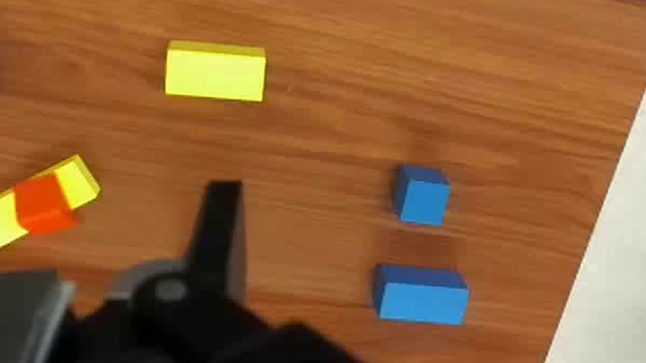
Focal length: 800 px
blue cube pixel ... (422, 195)
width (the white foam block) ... Can't see any white foam block.
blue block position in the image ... (422, 296)
